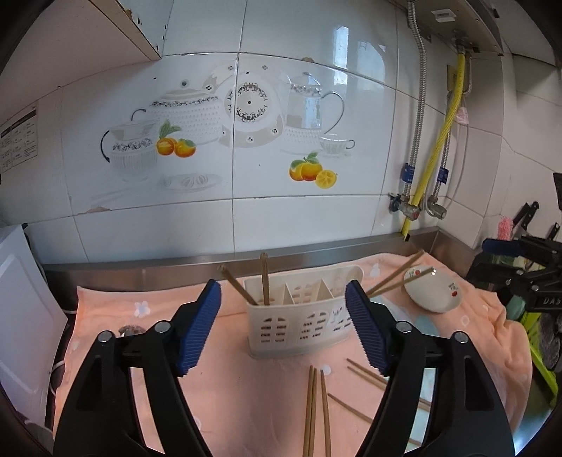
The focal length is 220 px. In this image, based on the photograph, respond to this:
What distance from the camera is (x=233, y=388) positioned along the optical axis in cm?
26.2

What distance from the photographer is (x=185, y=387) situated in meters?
0.245

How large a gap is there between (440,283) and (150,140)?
747 mm

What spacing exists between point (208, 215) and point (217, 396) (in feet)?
0.997

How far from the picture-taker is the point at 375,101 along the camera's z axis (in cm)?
35.3

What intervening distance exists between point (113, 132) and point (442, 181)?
0.724 m

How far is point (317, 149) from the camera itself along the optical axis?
36.9cm

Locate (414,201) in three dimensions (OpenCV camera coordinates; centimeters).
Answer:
(34.7, -6.9, 49.6)

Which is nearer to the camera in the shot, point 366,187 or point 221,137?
point 221,137

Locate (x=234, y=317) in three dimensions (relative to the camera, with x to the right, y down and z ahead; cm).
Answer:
(-9.7, 18.0, 39.8)

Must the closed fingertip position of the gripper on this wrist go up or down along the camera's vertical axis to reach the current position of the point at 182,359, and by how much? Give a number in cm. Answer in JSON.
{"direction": "down", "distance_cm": 1.7}

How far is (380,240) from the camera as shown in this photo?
1.642ft

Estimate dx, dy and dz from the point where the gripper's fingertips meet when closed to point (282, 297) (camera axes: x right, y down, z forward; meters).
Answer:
(0.000, 0.078, 0.204)

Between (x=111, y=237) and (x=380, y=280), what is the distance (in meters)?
0.629

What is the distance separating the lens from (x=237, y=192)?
0.360 metres

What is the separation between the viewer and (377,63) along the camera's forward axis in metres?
0.314

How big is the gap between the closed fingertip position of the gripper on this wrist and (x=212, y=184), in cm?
26.1

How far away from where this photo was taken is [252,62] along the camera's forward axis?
264 millimetres

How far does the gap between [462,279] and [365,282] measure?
1.011 ft

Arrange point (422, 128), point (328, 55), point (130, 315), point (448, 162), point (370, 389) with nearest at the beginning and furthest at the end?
1. point (370, 389)
2. point (328, 55)
3. point (130, 315)
4. point (422, 128)
5. point (448, 162)

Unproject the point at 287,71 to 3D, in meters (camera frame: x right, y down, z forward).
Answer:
(0.007, -0.253, 0.288)

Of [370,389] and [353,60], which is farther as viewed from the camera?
[353,60]

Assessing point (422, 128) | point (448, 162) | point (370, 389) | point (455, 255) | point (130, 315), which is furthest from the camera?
point (455, 255)

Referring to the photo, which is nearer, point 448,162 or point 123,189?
point 123,189

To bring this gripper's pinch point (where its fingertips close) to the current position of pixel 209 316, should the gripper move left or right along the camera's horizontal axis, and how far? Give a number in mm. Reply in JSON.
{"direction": "left", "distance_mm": 37}

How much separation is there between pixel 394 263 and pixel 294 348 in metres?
0.360

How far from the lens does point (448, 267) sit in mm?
547
